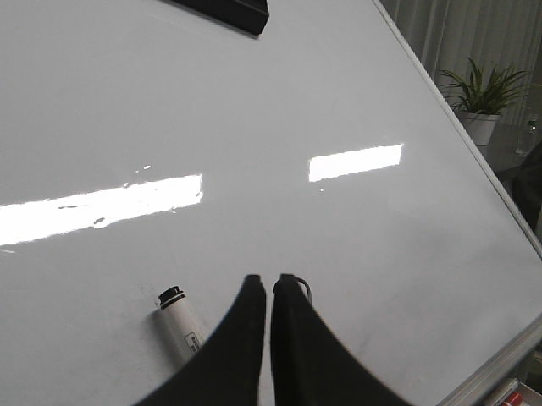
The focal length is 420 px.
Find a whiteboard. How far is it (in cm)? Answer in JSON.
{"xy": [181, 150], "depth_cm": 32.9}
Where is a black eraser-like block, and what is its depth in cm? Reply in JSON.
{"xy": [246, 14], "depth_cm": 45.1}
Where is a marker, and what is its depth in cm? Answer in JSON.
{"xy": [181, 321], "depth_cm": 24.6}
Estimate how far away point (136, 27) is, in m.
0.374
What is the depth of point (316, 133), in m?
0.435
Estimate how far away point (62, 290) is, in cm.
23.8
